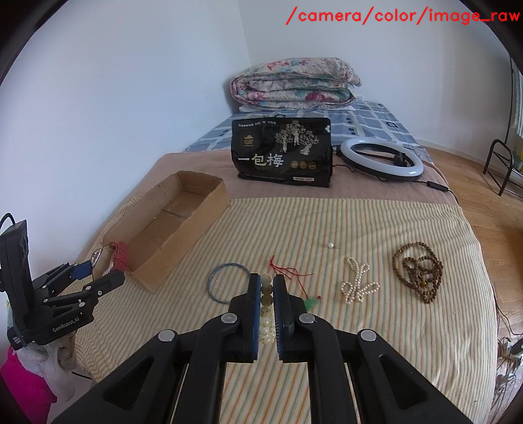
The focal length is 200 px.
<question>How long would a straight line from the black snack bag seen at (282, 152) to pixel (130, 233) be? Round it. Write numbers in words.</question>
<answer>Thirty-nine centimetres</answer>
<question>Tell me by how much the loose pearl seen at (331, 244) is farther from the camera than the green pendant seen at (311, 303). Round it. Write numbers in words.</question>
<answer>Six centimetres</answer>
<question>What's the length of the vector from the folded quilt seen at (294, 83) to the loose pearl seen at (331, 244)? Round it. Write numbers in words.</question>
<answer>One hundred three centimetres</answer>
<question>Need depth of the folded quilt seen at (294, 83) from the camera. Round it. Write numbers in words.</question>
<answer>Ninety-one centimetres</answer>
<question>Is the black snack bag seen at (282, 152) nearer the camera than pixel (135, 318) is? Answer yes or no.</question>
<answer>No</answer>
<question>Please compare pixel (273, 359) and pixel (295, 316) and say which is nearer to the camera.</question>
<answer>Pixel (295, 316)</answer>
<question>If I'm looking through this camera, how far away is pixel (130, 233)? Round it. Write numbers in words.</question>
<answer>Thirty-eight centimetres</answer>
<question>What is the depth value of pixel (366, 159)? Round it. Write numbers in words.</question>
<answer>Forty-two centimetres</answer>
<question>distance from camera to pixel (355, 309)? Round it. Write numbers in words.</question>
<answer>Twenty-four centimetres</answer>
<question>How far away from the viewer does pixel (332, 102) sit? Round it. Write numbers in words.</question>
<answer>Ninety-three centimetres</answer>
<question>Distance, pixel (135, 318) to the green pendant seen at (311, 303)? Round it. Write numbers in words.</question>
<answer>Twenty-nine centimetres</answer>
